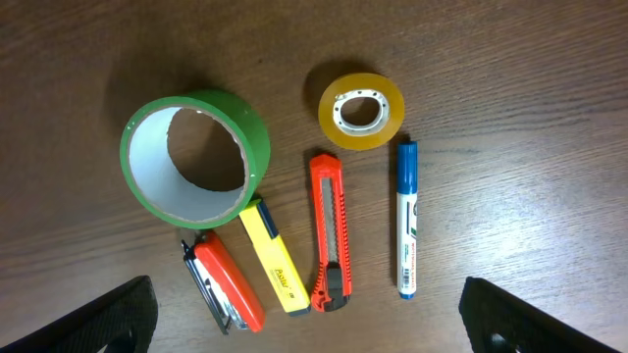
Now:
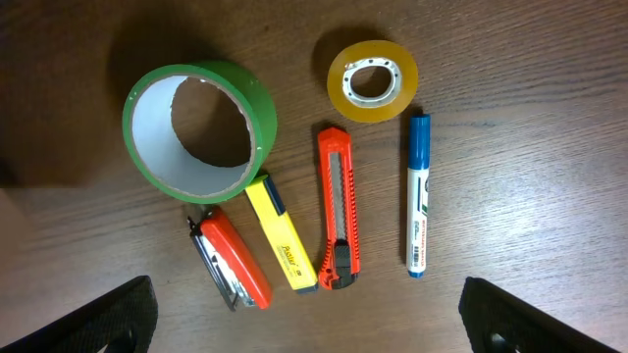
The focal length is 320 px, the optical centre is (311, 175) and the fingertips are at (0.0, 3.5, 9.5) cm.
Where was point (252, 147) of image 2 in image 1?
[246, 174]
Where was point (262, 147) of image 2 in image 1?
[255, 174]
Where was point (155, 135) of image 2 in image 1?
[152, 162]
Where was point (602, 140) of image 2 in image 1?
[580, 166]
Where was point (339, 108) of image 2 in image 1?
[329, 136]
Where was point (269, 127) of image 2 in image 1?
[262, 156]
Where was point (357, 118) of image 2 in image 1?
[347, 145]
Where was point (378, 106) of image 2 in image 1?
[367, 134]
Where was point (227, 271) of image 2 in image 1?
[220, 294]
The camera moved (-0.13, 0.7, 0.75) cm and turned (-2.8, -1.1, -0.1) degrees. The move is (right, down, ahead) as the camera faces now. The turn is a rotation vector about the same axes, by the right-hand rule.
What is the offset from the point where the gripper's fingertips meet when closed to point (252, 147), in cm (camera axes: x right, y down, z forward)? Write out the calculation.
Match in image 1: (246, 174)
Lens distortion: small, but the point shifts too little to triangulate reliably
Estimated depth ≈ 19.6 cm
Right of the camera = (x − centre x) × depth / focal length = (252 − 311) × 19.6 / 320 = -3.6 cm
Down from the camera = (y − centre y) × depth / focal length = (147 − 175) × 19.6 / 320 = -1.7 cm
Offset = (right, down, depth) − fingertips = (-3.6, -1.7, 19.6) − (0.0, 3.5, 9.5) = (-3.6, -5.2, 10.1) cm
Between the fingers? no
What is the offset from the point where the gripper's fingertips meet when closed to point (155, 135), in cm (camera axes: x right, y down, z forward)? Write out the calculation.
Match in image 1: (152, 162)
Lens distortion: small
Corrected for the turn = (152, 162) rotated by (2.8, 1.1, 0.1) degrees = (159, 146)
Parallax in y = 146 − 135 = 11 px
Pixels from centre = 146 − 175 = -29 px
Depth = (focal length × move down − pixels from centre × move ahead) / parallax = (320 × 0.7 − (-29) × 0.75) / 11 = (224 − (-21.75)) / 11 = 245.75 / 11 = 22.3 cm
Right of the camera = (x − centre x) × depth / focal length = (155 − 311) × 22.3 / 320 = -10.9 cm
Down from the camera = (y − centre y) × depth / focal length = (135 − 175) × 22.3 / 320 = -2.8 cm
Offset = (right, down, depth) − fingertips = (-10.9, -2.8, 22.3) − (0.0, 3.5, 9.5) = (-10.9, -6.3, 12.8) cm
Between the fingers? no
